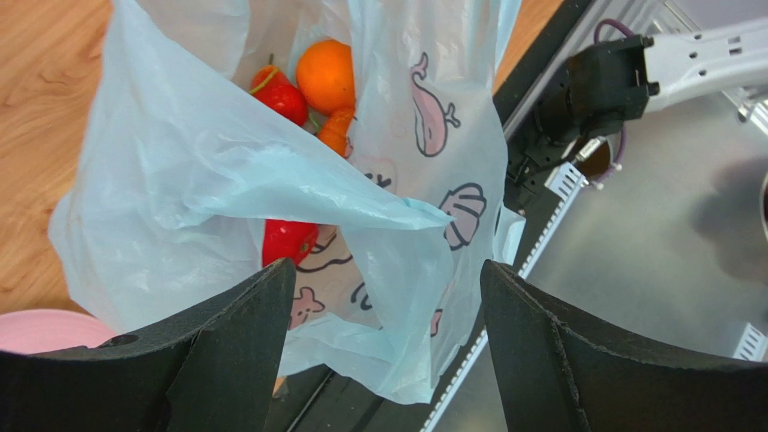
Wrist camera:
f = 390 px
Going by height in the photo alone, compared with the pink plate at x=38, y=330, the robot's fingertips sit higher.
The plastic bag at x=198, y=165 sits 115 mm from the gripper's fingertips.
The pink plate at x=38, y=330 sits 383 mm from the gripper's fingertips.
